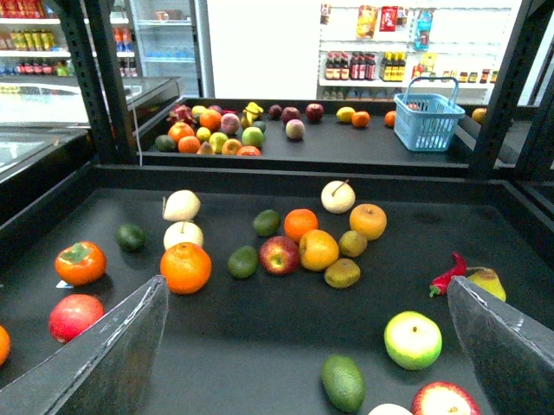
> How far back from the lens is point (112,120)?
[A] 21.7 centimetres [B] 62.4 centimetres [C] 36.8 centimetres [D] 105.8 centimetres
[D]
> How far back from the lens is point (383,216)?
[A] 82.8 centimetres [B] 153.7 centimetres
[A]
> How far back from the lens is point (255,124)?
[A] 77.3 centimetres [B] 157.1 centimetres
[B]
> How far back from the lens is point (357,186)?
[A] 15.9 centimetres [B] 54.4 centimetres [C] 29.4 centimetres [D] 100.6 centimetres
[D]
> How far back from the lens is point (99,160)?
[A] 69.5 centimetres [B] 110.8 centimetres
[B]
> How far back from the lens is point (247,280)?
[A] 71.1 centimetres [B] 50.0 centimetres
[A]
